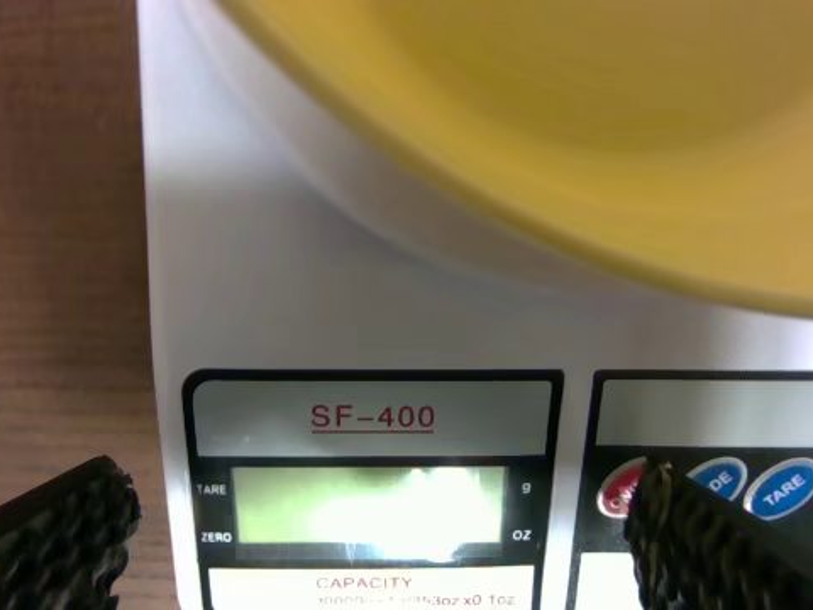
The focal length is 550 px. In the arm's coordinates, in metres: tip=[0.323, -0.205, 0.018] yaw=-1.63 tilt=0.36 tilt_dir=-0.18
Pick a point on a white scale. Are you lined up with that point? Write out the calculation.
White scale: at (415, 407)
Going straight down, the gripper lands at: (381, 481)
Error right in the picture: about 0.006 m
Error up in the picture: about 0.015 m
Picture right, in the arm's axes = (cos(yaw), sin(yaw)) = (cos(-1.63), sin(-1.63)) = (-0.059, -0.998)
Picture up, in the arm's axes = (-sin(yaw), cos(yaw)) = (0.998, -0.059)
Move = error right * picture right + error up * picture up = 0.006 * (-0.059, -0.998) + 0.015 * (0.998, -0.059) = (0.015, -0.007) m
Target = tip + move = (0.323, -0.205) + (0.015, -0.007) = (0.338, -0.212) m
Distance to move = sqrt(0.015^2 + (-0.007)^2) = 0.017 m
Lined up (within 0.02 m)? 0.017 < 0.02, so yes
